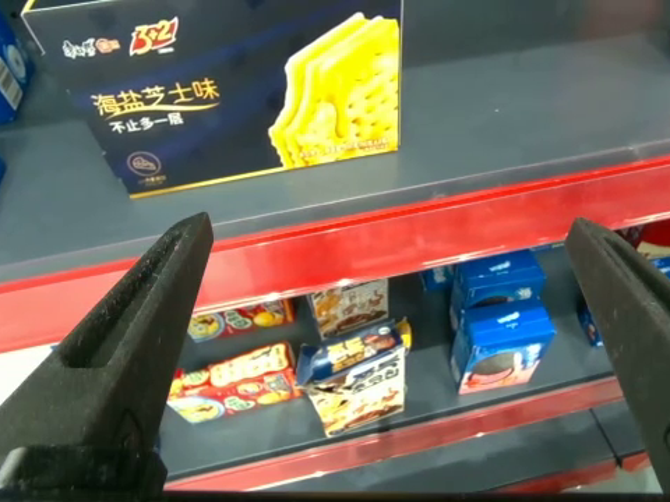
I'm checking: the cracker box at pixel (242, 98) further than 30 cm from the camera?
no
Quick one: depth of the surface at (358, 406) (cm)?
52.0 cm
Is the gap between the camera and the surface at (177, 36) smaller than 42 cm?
yes
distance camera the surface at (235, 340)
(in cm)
65.1 cm
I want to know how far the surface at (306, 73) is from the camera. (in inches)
8.7 in
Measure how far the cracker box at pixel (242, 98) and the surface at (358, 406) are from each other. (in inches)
15.5 in
